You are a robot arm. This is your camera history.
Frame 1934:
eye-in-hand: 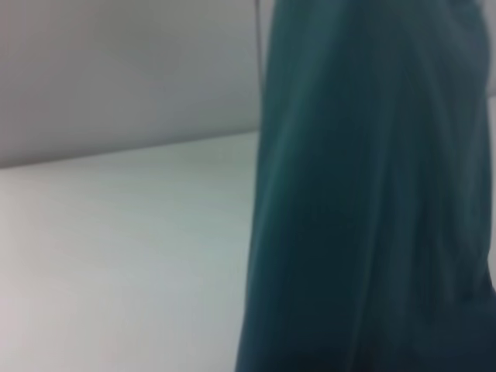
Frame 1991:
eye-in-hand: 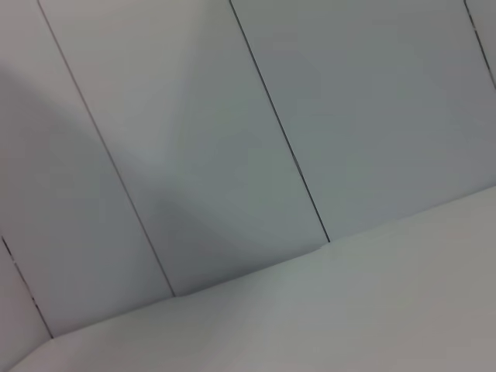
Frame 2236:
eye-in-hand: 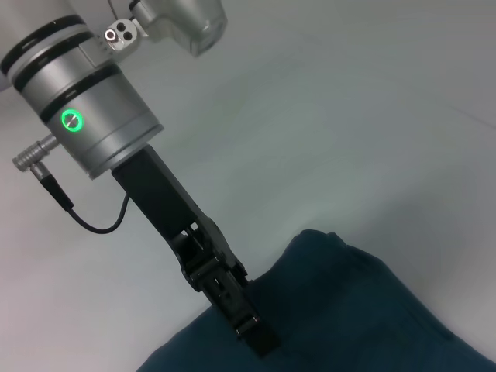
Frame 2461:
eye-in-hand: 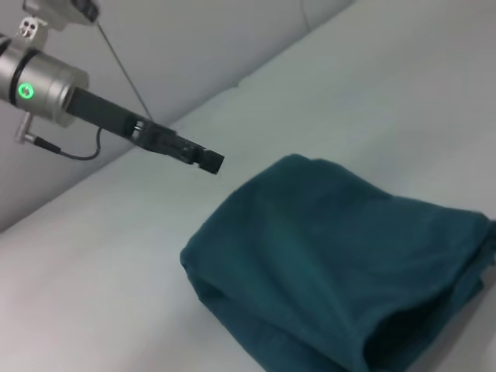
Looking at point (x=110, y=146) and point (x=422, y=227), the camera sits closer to point (x=422, y=227).
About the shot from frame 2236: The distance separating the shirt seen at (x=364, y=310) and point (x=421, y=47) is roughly 36cm.
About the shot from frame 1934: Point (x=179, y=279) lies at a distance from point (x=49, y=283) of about 10cm.
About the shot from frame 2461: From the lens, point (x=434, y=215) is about 45cm away.
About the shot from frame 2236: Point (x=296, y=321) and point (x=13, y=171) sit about 42cm from each other.
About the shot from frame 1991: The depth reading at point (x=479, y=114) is 85cm.
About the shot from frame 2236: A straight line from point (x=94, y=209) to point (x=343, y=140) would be 28cm long.
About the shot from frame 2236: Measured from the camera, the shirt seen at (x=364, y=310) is 36cm away.
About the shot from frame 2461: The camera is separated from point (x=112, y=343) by 48cm.
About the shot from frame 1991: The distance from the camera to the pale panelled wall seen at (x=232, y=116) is 96cm.
